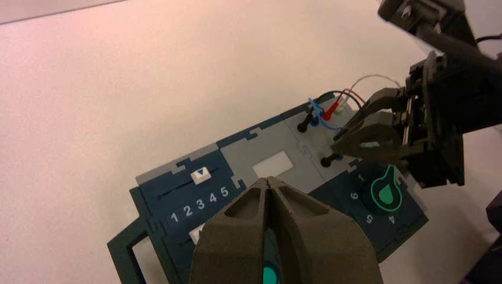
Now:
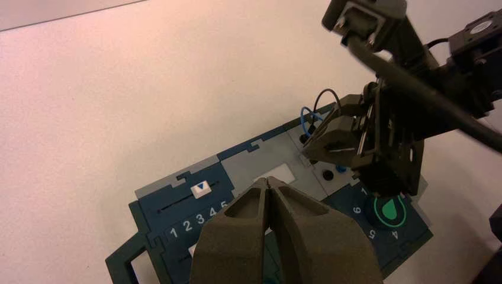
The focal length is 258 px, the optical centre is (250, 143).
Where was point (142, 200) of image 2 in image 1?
[143, 186]
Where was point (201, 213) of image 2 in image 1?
[201, 199]
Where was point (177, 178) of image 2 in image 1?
[177, 165]
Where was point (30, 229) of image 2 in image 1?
[34, 215]
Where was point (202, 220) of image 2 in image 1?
[202, 205]
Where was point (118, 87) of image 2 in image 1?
[120, 79]
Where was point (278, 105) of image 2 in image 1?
[277, 97]
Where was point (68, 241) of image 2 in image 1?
[71, 227]
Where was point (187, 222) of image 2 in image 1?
[187, 207]
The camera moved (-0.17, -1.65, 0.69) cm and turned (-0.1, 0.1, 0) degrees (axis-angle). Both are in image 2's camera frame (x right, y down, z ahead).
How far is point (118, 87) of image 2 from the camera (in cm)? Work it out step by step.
Match in image 1: (120, 79)
Lens distortion: small
With the camera's turn undone = (120, 79) rotated by (0.1, -0.1, 0) degrees = (119, 78)
Disparity in y = 78 - 87 = -9 px, too small to triangulate
Estimated depth: about 42.4 cm
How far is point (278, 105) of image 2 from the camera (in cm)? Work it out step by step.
Match in image 1: (277, 97)
Lens distortion: small
With the camera's turn undone = (277, 97) rotated by (0.1, -0.1, 0) degrees = (277, 97)
Disparity in y = 97 - 105 = -8 px, too small to triangulate
Estimated depth: about 47.0 cm
